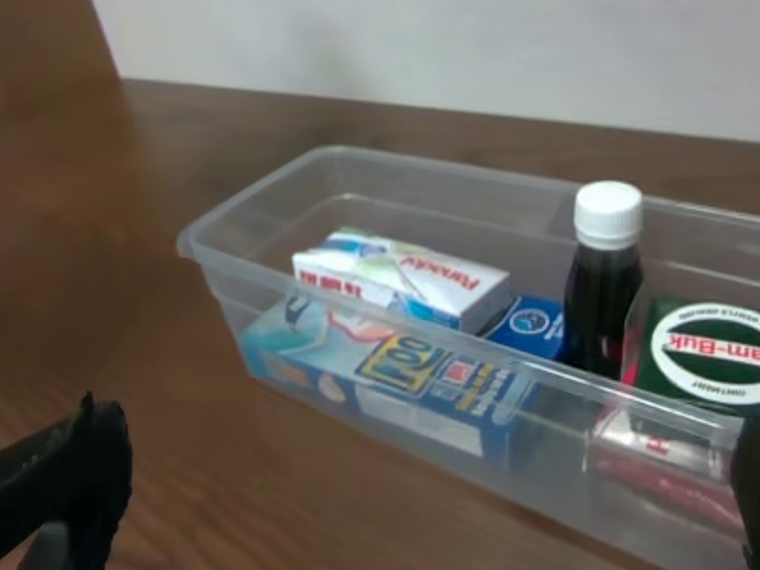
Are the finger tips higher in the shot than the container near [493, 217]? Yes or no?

No.

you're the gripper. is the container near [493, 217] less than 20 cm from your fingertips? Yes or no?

No.

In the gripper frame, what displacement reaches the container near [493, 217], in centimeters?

Right by 3.4 cm, down by 6.7 cm, forward by 25.1 cm.

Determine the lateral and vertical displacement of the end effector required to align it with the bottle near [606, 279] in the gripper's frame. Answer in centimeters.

Right by 7.9 cm, down by 6.5 cm.

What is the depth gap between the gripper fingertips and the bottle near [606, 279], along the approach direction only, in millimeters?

174 mm.

